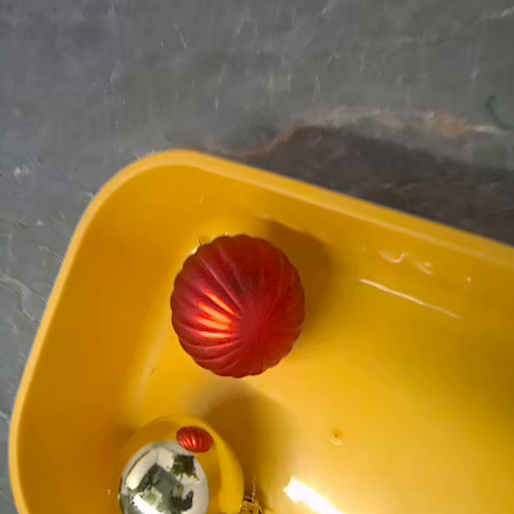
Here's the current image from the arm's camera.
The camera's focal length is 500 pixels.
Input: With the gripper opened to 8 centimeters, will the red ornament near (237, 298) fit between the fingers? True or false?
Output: true
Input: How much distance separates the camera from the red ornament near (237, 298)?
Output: about 19.7 centimeters
